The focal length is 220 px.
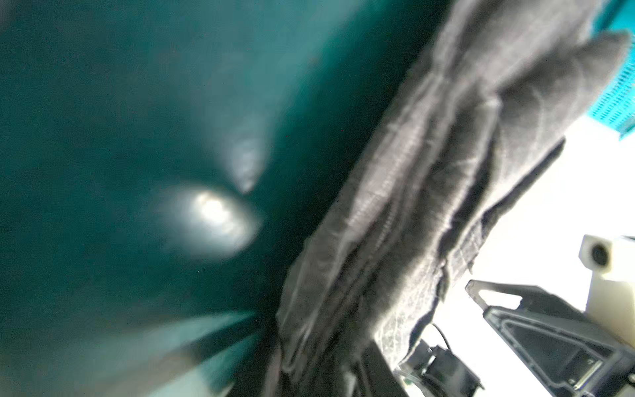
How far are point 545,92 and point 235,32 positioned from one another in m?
0.073

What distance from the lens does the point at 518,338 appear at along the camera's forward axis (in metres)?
0.218

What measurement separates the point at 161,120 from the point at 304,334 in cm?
6.4

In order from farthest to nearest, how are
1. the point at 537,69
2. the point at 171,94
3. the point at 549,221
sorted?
1. the point at 549,221
2. the point at 537,69
3. the point at 171,94

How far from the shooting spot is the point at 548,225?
506 mm

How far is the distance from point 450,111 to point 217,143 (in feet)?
0.167

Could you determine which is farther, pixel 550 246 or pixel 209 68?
pixel 550 246

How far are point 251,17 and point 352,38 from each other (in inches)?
0.73

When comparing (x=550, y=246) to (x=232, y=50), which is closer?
(x=232, y=50)

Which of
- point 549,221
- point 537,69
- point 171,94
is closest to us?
point 171,94

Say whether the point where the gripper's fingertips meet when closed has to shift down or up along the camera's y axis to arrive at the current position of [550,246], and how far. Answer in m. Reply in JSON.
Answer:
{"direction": "down", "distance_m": 0.063}

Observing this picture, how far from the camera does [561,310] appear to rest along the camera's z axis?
0.211 meters

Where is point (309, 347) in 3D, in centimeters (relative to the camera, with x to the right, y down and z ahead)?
(-0.2, 4.6, 7.1)

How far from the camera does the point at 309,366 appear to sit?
6.5 centimetres

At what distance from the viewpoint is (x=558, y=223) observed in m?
0.495

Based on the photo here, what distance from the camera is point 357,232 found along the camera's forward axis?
6.5 cm

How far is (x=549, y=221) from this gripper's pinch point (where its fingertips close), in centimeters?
67.3

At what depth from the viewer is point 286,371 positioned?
0.218ft

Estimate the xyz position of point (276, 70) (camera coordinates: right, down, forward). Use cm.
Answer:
(-0.7, -2.0, 3.8)

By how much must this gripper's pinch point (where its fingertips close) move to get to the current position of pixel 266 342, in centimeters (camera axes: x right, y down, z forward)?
(-1.4, -1.0, -2.8)

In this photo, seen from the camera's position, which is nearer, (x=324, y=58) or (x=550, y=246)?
(x=324, y=58)

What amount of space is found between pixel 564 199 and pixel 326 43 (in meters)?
0.703

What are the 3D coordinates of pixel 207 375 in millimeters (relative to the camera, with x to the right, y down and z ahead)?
(-39, 61, 80)

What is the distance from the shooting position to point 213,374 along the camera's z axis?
3.24 inches

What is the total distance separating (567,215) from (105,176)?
73.9cm

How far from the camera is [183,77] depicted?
33mm

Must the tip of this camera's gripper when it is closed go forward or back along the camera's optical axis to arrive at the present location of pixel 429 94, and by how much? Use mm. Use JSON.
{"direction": "back", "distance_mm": 46}
